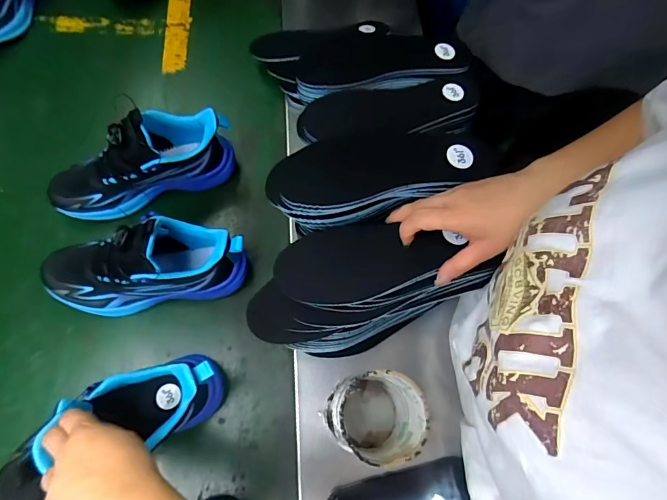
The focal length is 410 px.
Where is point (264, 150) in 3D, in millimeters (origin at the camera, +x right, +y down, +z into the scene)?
(-107, -154, 629)

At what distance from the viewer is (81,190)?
0.51m

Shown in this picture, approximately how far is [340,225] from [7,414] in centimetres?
44.1

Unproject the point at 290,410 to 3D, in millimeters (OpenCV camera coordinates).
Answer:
(-52, 194, 494)

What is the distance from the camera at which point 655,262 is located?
8.34 inches

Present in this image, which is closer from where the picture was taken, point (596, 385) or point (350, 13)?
point (596, 385)

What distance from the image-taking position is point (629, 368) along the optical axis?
199 millimetres

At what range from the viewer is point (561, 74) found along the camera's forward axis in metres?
0.69

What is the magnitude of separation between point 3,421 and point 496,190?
22.95 inches

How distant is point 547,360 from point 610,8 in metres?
0.60

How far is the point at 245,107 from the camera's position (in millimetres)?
663

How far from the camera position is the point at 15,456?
1.357 ft

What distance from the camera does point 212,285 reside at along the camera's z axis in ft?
1.65

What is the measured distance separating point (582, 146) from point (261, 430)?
444 millimetres

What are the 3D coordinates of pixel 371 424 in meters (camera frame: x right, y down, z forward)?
(0.042, 0.196, 0.458)

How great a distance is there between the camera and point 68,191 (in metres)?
0.52

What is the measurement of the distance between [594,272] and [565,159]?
0.15 meters

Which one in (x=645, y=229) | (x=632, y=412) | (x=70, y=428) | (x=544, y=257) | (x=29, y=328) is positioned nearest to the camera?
(x=632, y=412)

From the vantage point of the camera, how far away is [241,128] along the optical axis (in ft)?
2.04

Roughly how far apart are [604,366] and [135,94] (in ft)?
2.35

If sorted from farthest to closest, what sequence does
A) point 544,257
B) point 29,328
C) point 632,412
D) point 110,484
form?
1. point 29,328
2. point 110,484
3. point 544,257
4. point 632,412

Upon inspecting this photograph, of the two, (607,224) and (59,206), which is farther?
(59,206)
